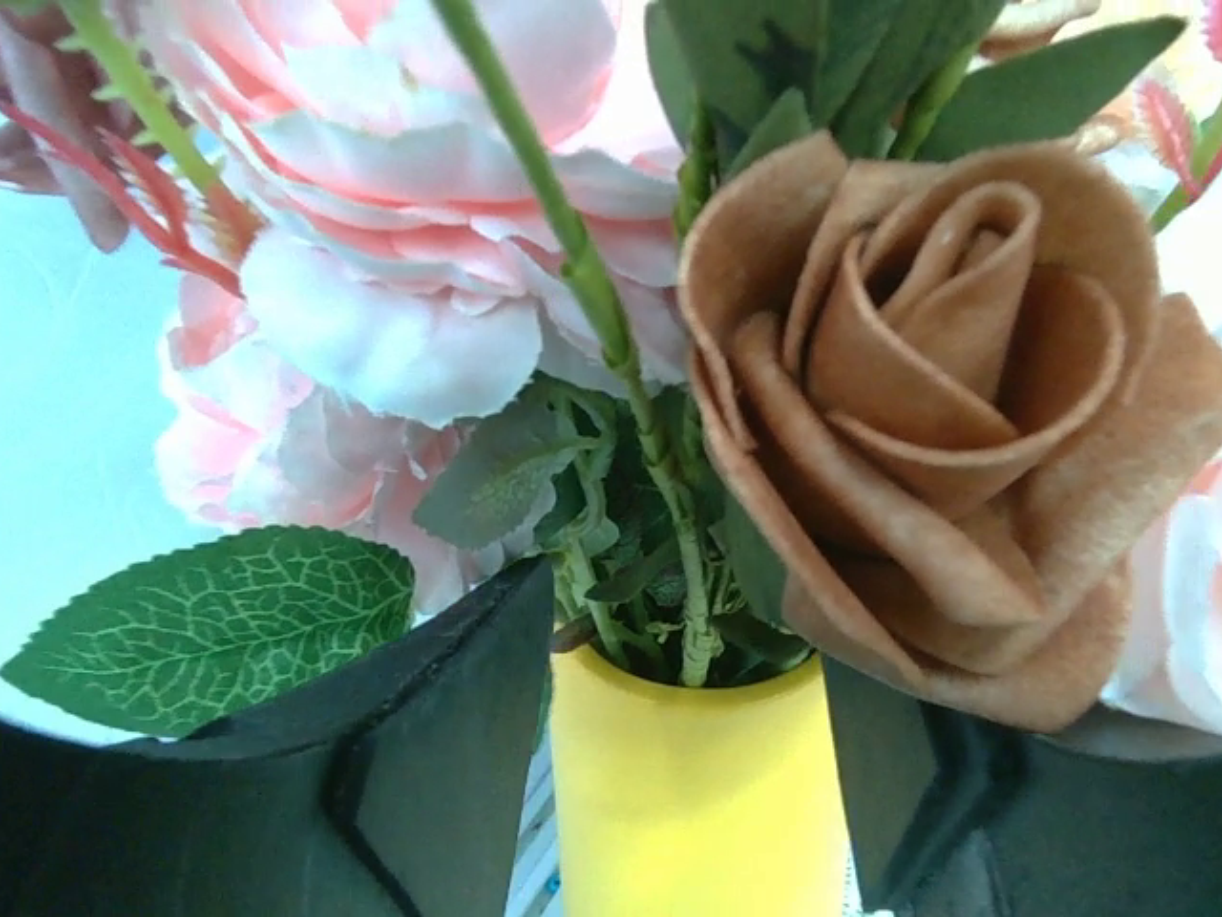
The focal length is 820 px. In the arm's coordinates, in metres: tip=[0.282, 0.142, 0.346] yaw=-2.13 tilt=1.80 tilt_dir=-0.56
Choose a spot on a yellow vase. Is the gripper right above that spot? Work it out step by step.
Yellow vase: at (697, 784)
Spot straight below the gripper: (682, 848)
Gap right in the image ≈ 0.003 m
Gap up in the image ≈ 0.008 m
Image right, in the arm's axes = (cos(yaw), sin(yaw)) = (cos(-2.13), sin(-2.13)) = (-0.531, -0.848)
Image up, in the arm's axes = (-sin(yaw), cos(yaw)) = (0.848, -0.531)
Move = gap right * image right + gap up * image up = 0.003 * (-0.531, -0.848) + 0.008 * (0.848, -0.531) = (0.005, -0.007) m
Target = tip + move = (0.282, 0.142) + (0.005, -0.007) = (0.287, 0.135) m
Distance to move = sqrt(0.005^2 + (-0.007)^2) = 0.009 m
Lined up (within 0.02 m)? 0.009 < 0.02, so yes
